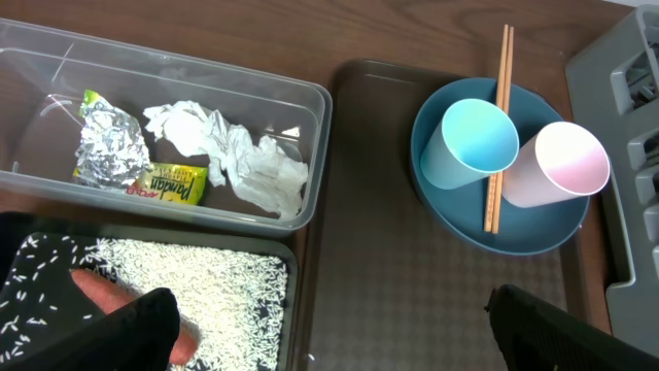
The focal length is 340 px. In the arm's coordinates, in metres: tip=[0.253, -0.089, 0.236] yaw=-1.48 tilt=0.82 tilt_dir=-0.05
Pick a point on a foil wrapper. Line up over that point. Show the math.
Foil wrapper: pixel (113, 150)
Going straight down, the gripper lands at: (290, 307)
Gap right in the image ≈ -0.182 m
Gap up in the image ≈ 0.141 m
Image right, in the arm's axes = (cos(yaw), sin(yaw)) = (cos(-1.48), sin(-1.48)) = (0.091, -0.996)
Image up, in the arm's axes = (-sin(yaw), cos(yaw)) = (0.996, 0.091)
Move = gap right · image right + gap up · image up = -0.182 · (0.091, -0.996) + 0.141 · (0.996, 0.091) = (0.124, 0.194) m
Target = tip + move = (0.253, -0.089) + (0.124, 0.194) = (0.377, 0.105) m
Distance to move = √(0.124² + 0.194²) = 0.230 m
Already lined up (within 0.02 m)? 0.230 ≥ 0.02, so no
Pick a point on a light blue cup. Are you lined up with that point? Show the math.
Light blue cup: pixel (472, 148)
Going straight down, the gripper lands at: (290, 307)
Gap right in the image ≈ 0.185 m
Gap up in the image ≈ 0.163 m
Image right, in the arm's axes = (cos(yaw), sin(yaw)) = (cos(-1.48), sin(-1.48)) = (0.091, -0.996)
Image up, in the arm's axes = (-sin(yaw), cos(yaw)) = (0.996, 0.091)
Move = gap right · image right + gap up · image up = 0.185 · (0.091, -0.996) + 0.163 · (0.996, 0.091) = (0.179, -0.169) m
Target = tip + move = (0.253, -0.089) + (0.179, -0.169) = (0.432, -0.258) m
Distance to move = √(0.179² + (-0.169)²) = 0.246 m
Lined up (within 0.02 m)? 0.246 ≥ 0.02, so no
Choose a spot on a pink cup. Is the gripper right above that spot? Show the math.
Pink cup: pixel (559, 171)
Going straight down, the gripper lands at: (290, 307)
Gap right in the image ≈ 0.279 m
Gap up in the image ≈ 0.140 m
Image right, in the arm's axes = (cos(yaw), sin(yaw)) = (cos(-1.48), sin(-1.48)) = (0.091, -0.996)
Image up, in the arm's axes = (-sin(yaw), cos(yaw)) = (0.996, 0.091)
Move = gap right · image right + gap up · image up = 0.279 · (0.091, -0.996) + 0.140 · (0.996, 0.091) = (0.165, -0.265) m
Target = tip + move = (0.253, -0.089) + (0.165, -0.265) = (0.418, -0.354) m
Distance to move = √(0.165² + (-0.265)²) = 0.312 m
Lined up (within 0.02 m)? 0.312 ≥ 0.02, so no
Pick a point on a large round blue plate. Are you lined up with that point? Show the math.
Large round blue plate: pixel (536, 228)
Going straight down, the gripper lands at: (290, 307)
Gap right in the image ≈ 0.261 m
Gap up in the image ≈ 0.084 m
Image right, in the arm's axes = (cos(yaw), sin(yaw)) = (cos(-1.48), sin(-1.48)) = (0.091, -0.996)
Image up, in the arm's axes = (-sin(yaw), cos(yaw)) = (0.996, 0.091)
Move = gap right · image right + gap up · image up = 0.261 · (0.091, -0.996) + 0.084 · (0.996, 0.091) = (0.107, -0.252) m
Target = tip + move = (0.253, -0.089) + (0.107, -0.252) = (0.360, -0.341) m
Distance to move = √(0.107² + (-0.252)²) = 0.274 m
Lined up (within 0.02 m)? 0.274 ≥ 0.02, so no
